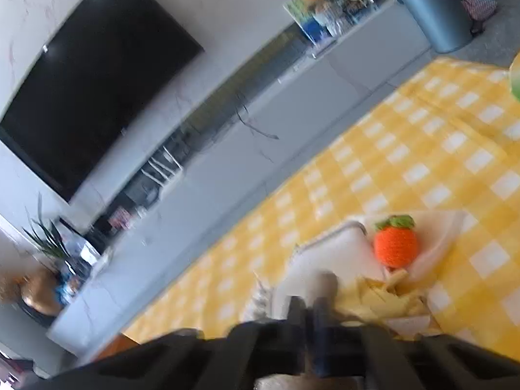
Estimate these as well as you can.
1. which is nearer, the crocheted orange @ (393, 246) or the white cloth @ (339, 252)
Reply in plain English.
Looking at the crocheted orange @ (393, 246) and the white cloth @ (339, 252), the camera sits closer to the crocheted orange.
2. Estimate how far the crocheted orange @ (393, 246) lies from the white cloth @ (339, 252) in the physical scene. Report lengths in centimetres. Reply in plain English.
Taking depth into account, the white cloth @ (339, 252) and the crocheted orange @ (393, 246) are 7.9 cm apart.
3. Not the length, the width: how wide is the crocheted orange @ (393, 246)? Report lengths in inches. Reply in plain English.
The true width of the crocheted orange @ (393, 246) is 1.8 in.
